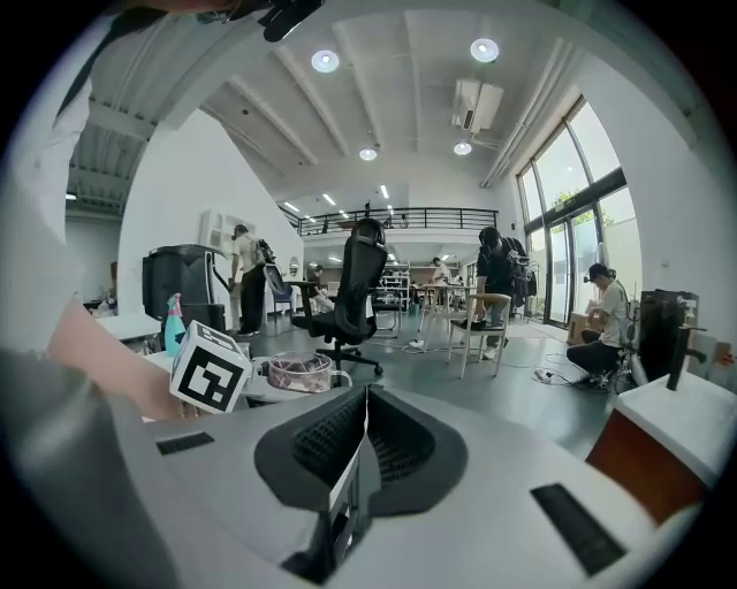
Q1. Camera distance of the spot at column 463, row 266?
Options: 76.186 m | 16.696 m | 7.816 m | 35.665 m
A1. 7.816 m

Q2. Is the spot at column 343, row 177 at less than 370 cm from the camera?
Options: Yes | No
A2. No

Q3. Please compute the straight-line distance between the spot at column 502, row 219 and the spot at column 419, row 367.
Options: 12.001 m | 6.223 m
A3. 6.223 m

